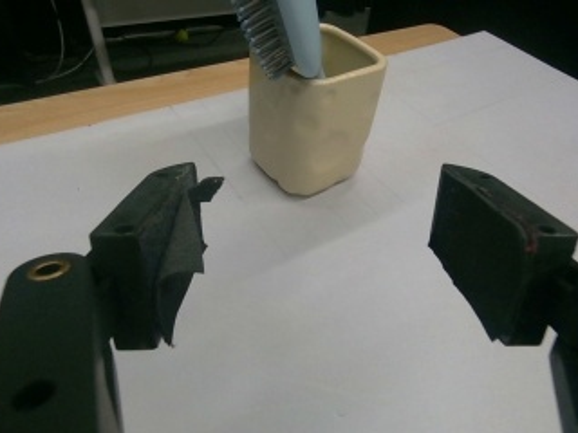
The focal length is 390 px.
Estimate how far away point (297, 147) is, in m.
0.287
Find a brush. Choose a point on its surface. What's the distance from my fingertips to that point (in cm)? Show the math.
Where the fingertips would meet: at (315, 199), depth: about 10.8 cm
Brush: at (277, 22), depth: about 21.2 cm
Forward = object depth - fingertip depth = 21.2 - 10.8 = 10.4 cm
Right of the fingertips: about -1.6 cm
Down from the fingertips: about -10.1 cm
Total distance = sqrt(forward^2 + right^2 + down^2) = sqrt(10.4^2 + (-1.6)^2 + (-10.1)^2) = 14.6 cm
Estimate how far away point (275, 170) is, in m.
0.320
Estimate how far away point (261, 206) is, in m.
0.320
